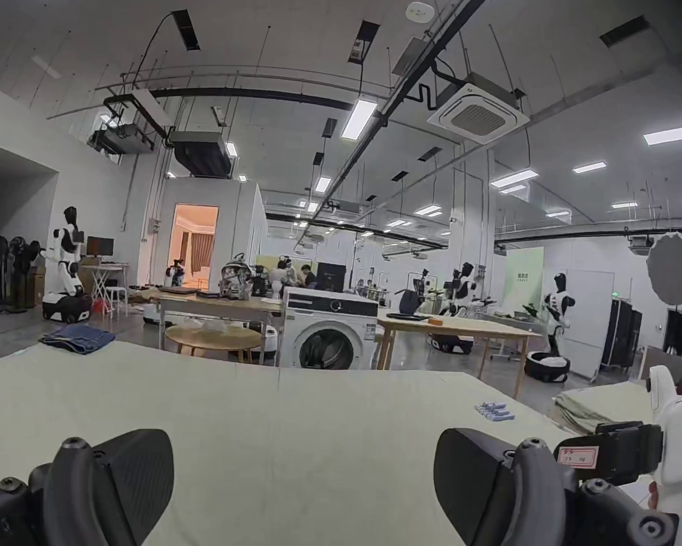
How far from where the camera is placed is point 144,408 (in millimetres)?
516

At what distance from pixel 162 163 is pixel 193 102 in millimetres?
1832

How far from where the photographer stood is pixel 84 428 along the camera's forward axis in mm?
341

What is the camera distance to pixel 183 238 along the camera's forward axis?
6.209 meters

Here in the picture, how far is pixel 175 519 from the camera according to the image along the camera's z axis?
0.245 metres

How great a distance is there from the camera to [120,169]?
4721 millimetres

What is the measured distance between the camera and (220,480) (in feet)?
1.229

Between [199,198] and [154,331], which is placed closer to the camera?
[154,331]

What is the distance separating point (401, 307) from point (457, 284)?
9.194ft

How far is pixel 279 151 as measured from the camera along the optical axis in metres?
8.896

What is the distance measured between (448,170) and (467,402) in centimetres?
819.0

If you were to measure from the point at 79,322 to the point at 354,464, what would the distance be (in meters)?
4.004

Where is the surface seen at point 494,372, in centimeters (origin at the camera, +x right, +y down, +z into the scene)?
(232.1, 138.7, 349.8)

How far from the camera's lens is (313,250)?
9.290m

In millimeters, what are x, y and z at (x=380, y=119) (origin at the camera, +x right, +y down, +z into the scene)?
(731, -2591, 4188)

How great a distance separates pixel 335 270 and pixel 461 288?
4900 mm

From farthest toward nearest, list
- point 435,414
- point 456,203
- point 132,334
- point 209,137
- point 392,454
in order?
point 456,203, point 209,137, point 132,334, point 435,414, point 392,454

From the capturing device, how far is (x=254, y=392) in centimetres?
80.4

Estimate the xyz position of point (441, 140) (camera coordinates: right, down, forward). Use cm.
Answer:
(301.9, -388.0, 719.4)

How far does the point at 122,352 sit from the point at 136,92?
425.4cm

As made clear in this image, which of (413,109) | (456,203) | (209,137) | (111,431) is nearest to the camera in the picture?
(111,431)

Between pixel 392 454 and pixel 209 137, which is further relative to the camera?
pixel 209 137
